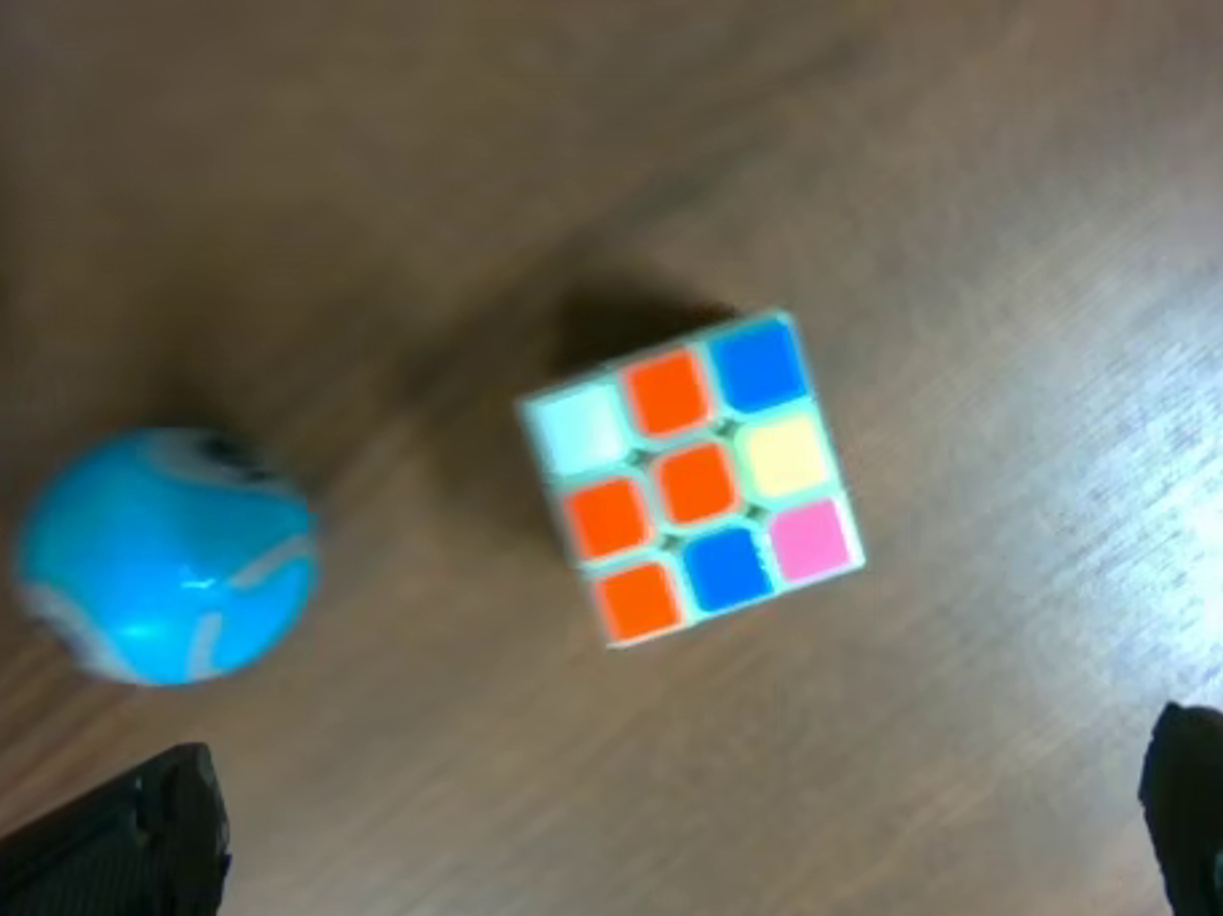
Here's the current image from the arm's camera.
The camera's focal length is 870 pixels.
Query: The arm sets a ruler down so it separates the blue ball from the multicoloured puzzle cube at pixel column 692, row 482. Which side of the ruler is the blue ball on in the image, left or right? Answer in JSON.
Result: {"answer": "left"}
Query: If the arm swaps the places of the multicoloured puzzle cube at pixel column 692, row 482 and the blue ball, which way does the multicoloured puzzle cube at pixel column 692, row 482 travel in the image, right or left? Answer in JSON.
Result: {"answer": "left"}
